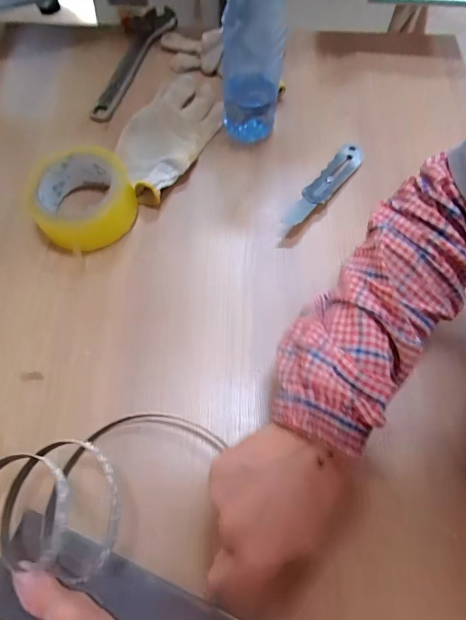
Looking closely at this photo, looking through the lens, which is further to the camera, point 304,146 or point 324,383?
point 304,146

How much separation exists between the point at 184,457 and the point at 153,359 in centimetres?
10.7

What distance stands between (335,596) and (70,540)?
0.21m

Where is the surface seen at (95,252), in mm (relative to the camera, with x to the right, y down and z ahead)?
(-148, -62, 432)

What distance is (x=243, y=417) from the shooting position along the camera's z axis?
38.1 centimetres

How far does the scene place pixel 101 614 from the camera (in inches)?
11.11

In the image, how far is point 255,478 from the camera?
0.27 metres

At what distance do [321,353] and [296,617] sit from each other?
197mm

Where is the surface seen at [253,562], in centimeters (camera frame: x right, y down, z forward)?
(1.3, 16.1, 25.5)

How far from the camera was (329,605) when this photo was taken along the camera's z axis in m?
0.30

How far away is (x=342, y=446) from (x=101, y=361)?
0.24 m

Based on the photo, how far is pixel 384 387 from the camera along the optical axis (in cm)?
28.1

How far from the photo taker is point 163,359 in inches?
16.27

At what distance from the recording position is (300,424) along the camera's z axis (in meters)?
0.28

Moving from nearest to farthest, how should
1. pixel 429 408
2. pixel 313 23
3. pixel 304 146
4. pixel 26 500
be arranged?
1. pixel 26 500
2. pixel 429 408
3. pixel 304 146
4. pixel 313 23

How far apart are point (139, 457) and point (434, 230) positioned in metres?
0.30

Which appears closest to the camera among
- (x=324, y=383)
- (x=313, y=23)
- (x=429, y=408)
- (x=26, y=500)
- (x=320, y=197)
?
(x=324, y=383)

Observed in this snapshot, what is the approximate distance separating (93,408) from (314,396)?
0.732 feet

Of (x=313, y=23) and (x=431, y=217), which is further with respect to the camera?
(x=313, y=23)

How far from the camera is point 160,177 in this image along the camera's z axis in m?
0.46

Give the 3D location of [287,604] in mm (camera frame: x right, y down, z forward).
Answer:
(41, 221, 301)

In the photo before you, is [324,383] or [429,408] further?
[429,408]

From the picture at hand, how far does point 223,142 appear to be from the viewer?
0.51 m
